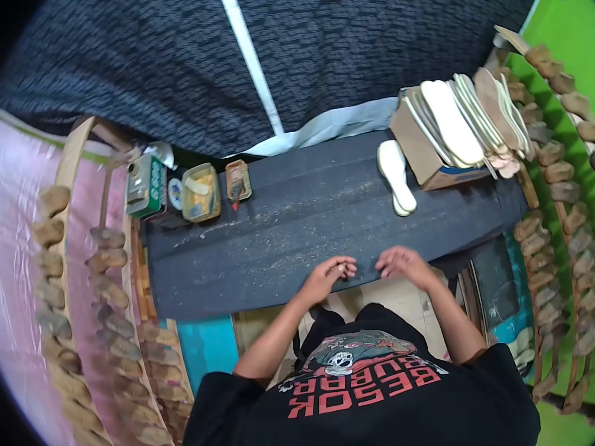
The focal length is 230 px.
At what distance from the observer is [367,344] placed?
1.128 feet

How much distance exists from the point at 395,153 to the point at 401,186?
115 millimetres

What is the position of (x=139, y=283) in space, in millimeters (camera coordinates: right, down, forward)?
(-602, 225, 692)

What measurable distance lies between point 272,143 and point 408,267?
2.057 ft

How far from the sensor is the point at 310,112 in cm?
74.7

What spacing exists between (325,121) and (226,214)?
20.44 inches

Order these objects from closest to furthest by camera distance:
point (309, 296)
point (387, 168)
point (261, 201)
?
point (309, 296) < point (387, 168) < point (261, 201)

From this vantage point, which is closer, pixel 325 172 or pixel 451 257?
pixel 325 172

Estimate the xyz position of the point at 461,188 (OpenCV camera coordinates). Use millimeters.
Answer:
(544, -118, 618)

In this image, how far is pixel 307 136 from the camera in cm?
86.8

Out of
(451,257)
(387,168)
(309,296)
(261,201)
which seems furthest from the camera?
(451,257)

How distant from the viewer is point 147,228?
0.774 meters

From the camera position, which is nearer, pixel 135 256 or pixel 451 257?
pixel 135 256

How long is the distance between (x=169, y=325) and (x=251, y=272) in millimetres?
402

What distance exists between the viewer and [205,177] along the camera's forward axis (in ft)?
2.428

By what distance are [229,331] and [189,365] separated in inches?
12.05

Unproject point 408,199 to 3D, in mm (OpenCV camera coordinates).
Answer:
(321, -67, 608)

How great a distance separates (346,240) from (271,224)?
23.1cm

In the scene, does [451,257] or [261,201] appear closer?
[261,201]

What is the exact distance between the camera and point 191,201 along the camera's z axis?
721 millimetres

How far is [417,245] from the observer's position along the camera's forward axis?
2.003 ft

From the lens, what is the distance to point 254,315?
139.4 cm

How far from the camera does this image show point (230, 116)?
688mm
